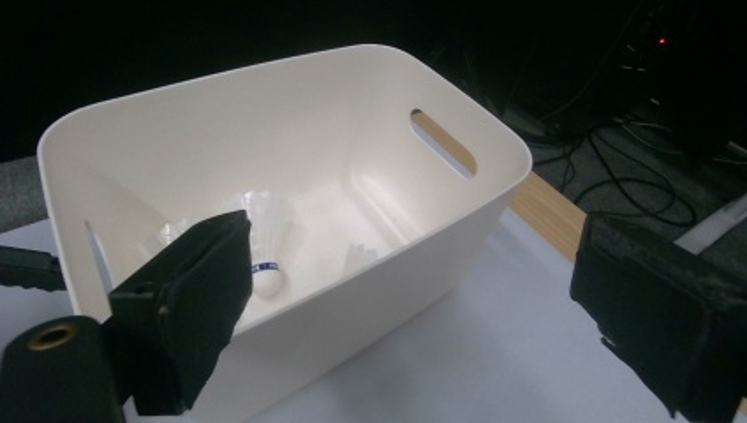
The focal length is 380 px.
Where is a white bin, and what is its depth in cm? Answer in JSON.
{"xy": [291, 127], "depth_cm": 33.3}
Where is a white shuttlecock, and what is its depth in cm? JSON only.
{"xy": [268, 207], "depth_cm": 36.7}
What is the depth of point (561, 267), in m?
0.371
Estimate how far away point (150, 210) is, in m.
0.297
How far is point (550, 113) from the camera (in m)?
1.382
